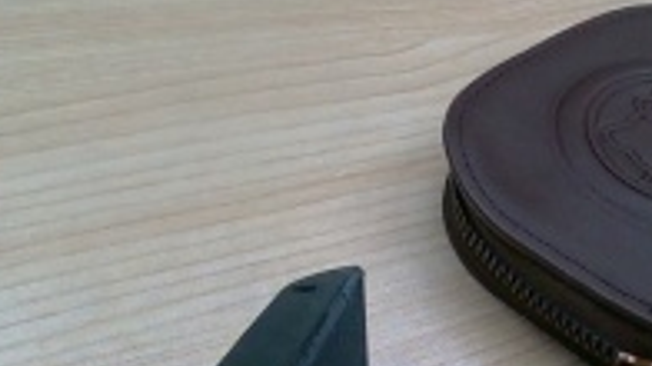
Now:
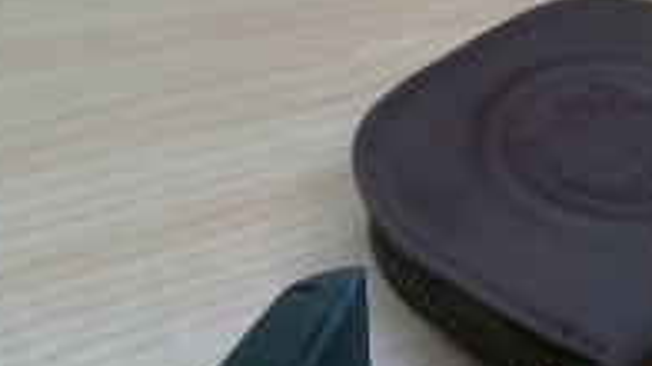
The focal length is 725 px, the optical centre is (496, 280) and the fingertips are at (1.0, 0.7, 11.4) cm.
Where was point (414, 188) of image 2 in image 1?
[502, 171]
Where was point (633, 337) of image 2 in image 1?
out of view
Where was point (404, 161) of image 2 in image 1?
[492, 145]
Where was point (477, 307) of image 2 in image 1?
[564, 285]
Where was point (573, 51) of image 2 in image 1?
[646, 56]
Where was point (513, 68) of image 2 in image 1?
[590, 67]
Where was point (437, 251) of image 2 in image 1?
[527, 230]
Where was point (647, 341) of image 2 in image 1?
out of view
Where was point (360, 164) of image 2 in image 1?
[451, 145]
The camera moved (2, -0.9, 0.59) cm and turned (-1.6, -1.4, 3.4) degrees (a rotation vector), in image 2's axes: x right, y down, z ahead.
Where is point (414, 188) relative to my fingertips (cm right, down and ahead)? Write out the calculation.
In image 1: (502, 171)
Lens distortion: small
Corrected for the turn = (502, 171) rotated by (1.6, 1.4, -3.4) degrees = (513, 149)
Shift in x = 513 − 414 = 99 px
Pixels from centre = 513 − 496 = 17 px
Depth = (focal length × move right − pixels from centre × move ahead) ÷ shift = (725 × 2 − 17 × 0.59) ÷ 99 = (1450 − 10.03) ÷ 99 = 1439.97 ÷ 99 = 14.5 cm
Right of the camera = (x − centre x) × depth ÷ focal length = (414 − 496) × 14.5 ÷ 725 = -1.6 cm
Down from the camera = (y − centre y) × depth ÷ focal length = (188 − 280) × 14.5 ÷ 725 = -1.8 cm
From the fingertips = (right, down, depth) − fingertips = (-1.6, -1.8, 14.5) − (1.0, 0.7, 11.4) = (-2.6, -2.5, 3.1) cm
Is that point where the fingertips would close? no
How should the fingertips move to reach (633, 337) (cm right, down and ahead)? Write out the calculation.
In image 1: out of view, so can't triangulate
Depth by eye ≈ 12.8 cm
Right of the camera = (x − centre x) × depth ÷ focal length = (633 − 496) × 12.8 ÷ 725 = 2.4 cm
Down from the camera = (y − centre y) × depth ÷ focal length = (337 − 280) × 12.8 ÷ 725 = 1.0 cm
From the fingertips = (right, down, depth) − fingertips = (2.4, 1.0, 12.8) − (1.0, 0.7, 11.4) = (1.4, 0.3, 1.4) cm
Is that point where the fingertips would close? maybe
